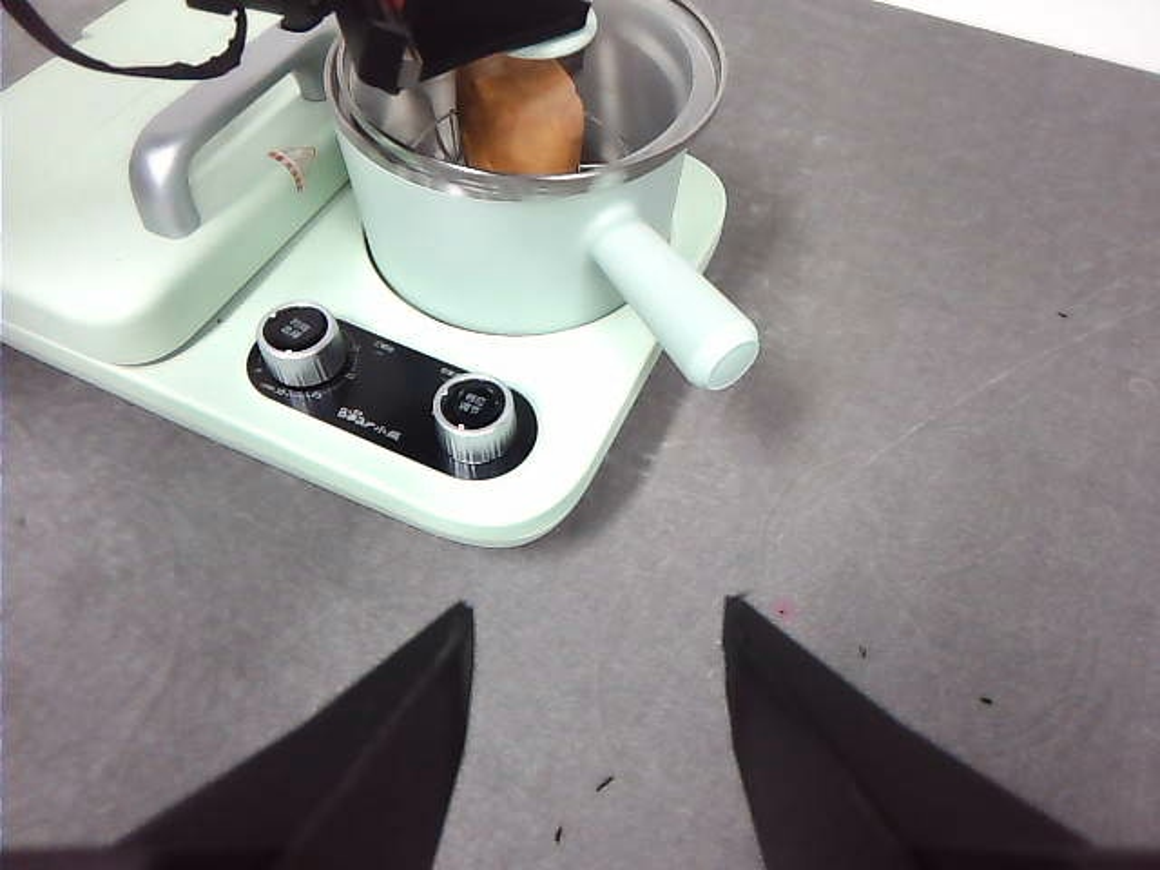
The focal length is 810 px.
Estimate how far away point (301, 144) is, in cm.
39.6
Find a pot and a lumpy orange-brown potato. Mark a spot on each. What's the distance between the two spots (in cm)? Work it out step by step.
Pot: pixel (510, 254), depth: about 33.2 cm
Lumpy orange-brown potato: pixel (521, 109), depth: about 34.1 cm
Gap across the image: about 6.2 cm
Depth gap = 34.1 - 33.2 = 0.9 cm
Distance = sqrt(gap across the image^2 + depth gap^2) = sqrt(6.2^2 + 0.9^2) = 6.3 cm
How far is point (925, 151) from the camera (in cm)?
55.6
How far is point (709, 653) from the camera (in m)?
0.354
